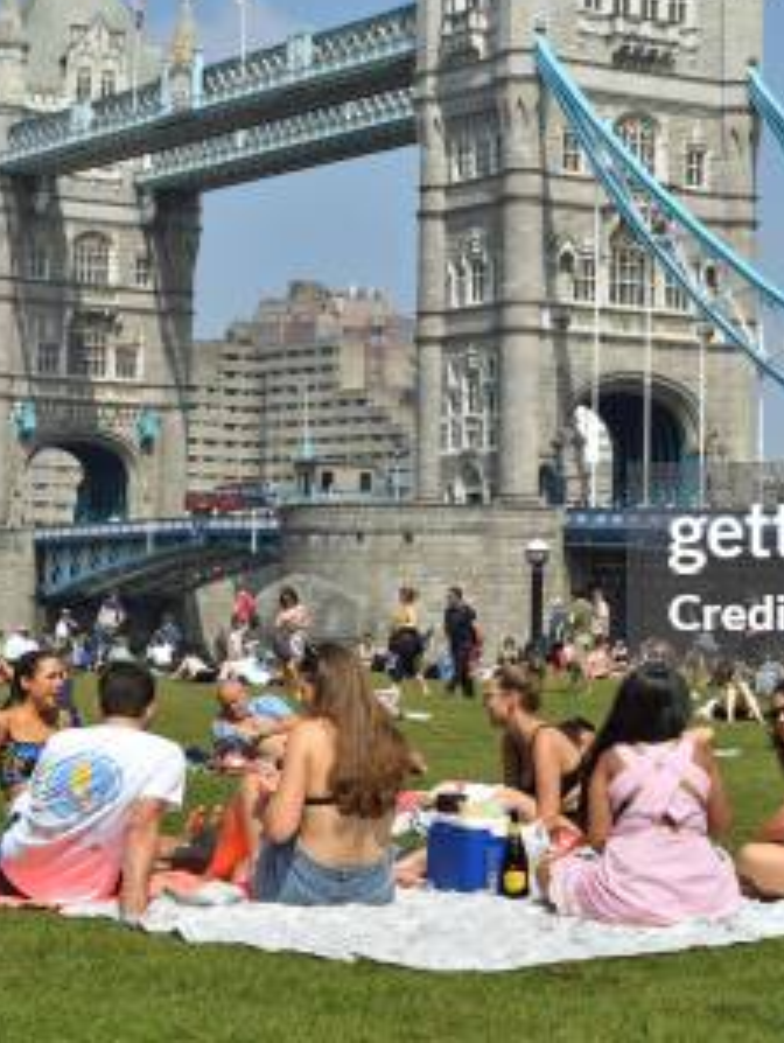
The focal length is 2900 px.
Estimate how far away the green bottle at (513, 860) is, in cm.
1391.4
